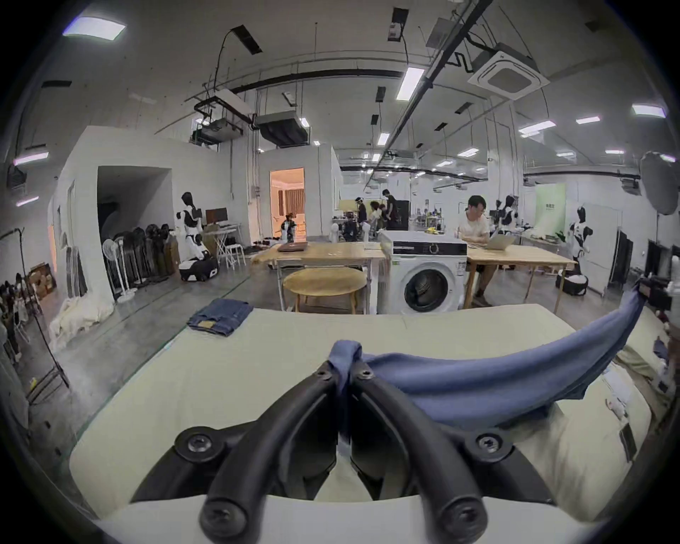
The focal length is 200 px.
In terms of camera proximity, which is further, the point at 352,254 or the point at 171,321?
the point at 171,321

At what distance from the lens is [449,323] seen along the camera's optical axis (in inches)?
32.10

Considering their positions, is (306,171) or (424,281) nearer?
(424,281)

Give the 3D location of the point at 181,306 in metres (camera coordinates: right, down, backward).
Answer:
(-2.109, 0.450, -2.119)

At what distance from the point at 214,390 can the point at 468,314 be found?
111.1cm

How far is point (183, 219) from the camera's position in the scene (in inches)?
101.90

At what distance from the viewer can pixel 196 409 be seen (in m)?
0.368

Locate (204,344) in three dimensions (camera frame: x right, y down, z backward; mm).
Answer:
(-533, 283, -644)

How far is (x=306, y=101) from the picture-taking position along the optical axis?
211.80 inches

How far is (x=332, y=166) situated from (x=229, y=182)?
124.15 inches

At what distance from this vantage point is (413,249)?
4.227 ft

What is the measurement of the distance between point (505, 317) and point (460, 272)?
0.577m

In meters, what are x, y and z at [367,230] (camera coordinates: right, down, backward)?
(0.361, -0.566, -2.669)

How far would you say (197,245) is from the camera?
9.543 ft

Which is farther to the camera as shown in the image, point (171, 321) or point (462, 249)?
point (171, 321)

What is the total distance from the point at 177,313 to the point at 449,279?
9.507 feet

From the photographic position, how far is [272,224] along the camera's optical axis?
19.915 ft

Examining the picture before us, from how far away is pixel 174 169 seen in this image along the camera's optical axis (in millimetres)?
3139

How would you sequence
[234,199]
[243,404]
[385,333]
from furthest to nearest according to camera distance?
[234,199] > [385,333] > [243,404]

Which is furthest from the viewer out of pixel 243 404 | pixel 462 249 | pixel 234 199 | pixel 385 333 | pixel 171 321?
pixel 234 199

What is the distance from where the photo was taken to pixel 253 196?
17.993 ft

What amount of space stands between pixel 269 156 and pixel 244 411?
6677 mm

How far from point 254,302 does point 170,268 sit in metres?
2.862
